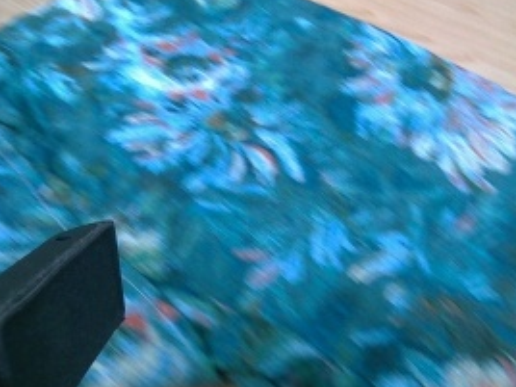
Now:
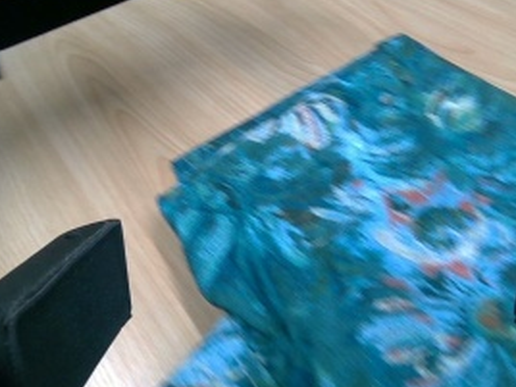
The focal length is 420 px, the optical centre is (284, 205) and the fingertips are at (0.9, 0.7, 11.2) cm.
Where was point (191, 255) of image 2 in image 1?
out of view
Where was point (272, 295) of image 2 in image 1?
[39, 117]
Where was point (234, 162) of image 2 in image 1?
[13, 30]
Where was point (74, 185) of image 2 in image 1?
out of view
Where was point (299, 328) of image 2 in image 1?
[56, 132]
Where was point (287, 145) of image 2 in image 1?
[63, 17]
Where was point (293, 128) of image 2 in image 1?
[68, 3]
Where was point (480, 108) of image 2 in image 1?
out of view
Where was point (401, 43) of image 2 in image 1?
out of view
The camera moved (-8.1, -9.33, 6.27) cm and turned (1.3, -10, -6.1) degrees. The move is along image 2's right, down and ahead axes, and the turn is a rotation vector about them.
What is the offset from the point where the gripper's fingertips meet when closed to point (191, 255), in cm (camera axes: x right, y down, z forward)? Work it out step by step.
Same point in image 1: out of view, so can't triangulate
Depth ≈ 18.3 cm
Right of the camera = (x - centre x) · depth / focal length = (191 - 284) · 18.3 / 420 = -4.1 cm
Down from the camera = (y - centre y) · depth / focal length = (255 - 205) · 18.3 / 420 = 2.2 cm
From the fingertips = (right, down, depth) - fingertips = (-4.1, 2.2, 18.3) - (0.9, 0.7, 11.2) = (-5.0, 1.5, 7.1) cm
Is that point where the fingertips would close? no
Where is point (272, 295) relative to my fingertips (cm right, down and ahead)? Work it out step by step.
Same point in image 1: (39, 117)
Lens distortion: small
Without the rotation = (39, 117) rotated by (-1.3, 10, 6.1) degrees = (139, 114)
Shift in y = 114 - 295 = -181 px
Pixels from centre = 114 - 205 = -91 px
Depth = (focal length · move down - pixels from centre · move ahead) / shift = (420 · (-9.33) - (-91) · 6.27) / (-181) = (-3918.6 - (-570.57)) / (-181) = -3348.03 / (-181) = 18.5 cm
Right of the camera = (x - centre x) · depth / focal length = (272 - 284) · 18.5 / 420 = -0.5 cm
Down from the camera = (y - centre y) · depth / focal length = (295 - 205) · 18.5 / 420 = 4.0 cm
From the fingertips = (right, down, depth) - fingertips = (-0.5, 4.0, 18.5) - (0.9, 0.7, 11.2) = (-1.4, 3.3, 7.3) cm
Is that point where the fingertips would close? no
